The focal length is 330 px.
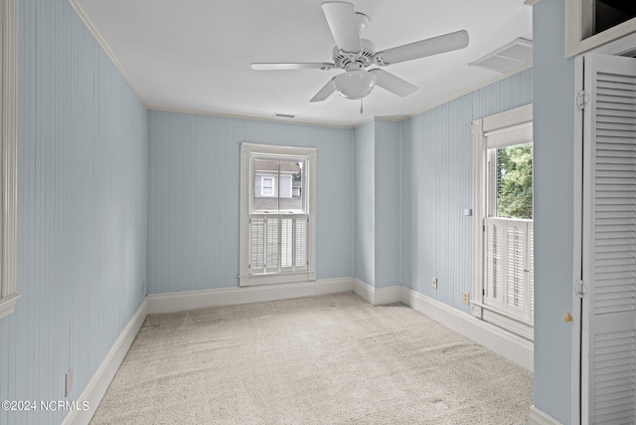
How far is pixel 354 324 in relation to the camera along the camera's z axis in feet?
12.3

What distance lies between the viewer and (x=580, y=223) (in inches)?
60.9

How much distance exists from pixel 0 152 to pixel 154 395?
195 centimetres

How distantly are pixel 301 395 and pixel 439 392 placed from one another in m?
1.01

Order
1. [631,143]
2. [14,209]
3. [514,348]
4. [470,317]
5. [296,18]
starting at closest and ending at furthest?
[14,209]
[631,143]
[296,18]
[514,348]
[470,317]

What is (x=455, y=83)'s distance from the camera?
3.18m

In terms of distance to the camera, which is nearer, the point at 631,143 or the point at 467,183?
the point at 631,143

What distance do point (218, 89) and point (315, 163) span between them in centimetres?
184

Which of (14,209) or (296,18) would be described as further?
(296,18)

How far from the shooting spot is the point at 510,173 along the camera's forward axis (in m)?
3.01

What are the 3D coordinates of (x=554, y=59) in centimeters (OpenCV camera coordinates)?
(130, -84, 180)

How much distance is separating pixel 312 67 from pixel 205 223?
2837mm

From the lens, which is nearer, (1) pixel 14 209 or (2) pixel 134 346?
(1) pixel 14 209

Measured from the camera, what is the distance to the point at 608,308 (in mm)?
1543

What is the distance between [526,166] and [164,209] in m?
3.97

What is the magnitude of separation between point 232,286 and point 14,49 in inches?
141

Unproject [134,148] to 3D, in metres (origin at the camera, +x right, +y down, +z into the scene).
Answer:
(-1.88, -0.65, 3.37)

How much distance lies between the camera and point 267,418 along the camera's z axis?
2.14 meters

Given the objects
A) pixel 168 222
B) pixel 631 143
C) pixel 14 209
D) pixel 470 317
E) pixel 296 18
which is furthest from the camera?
pixel 168 222

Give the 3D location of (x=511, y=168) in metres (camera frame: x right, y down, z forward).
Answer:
(1.77, -0.40, 3.00)

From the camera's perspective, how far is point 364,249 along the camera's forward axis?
187 inches

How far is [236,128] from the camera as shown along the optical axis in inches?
175

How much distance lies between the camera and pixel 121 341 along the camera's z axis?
2846 millimetres
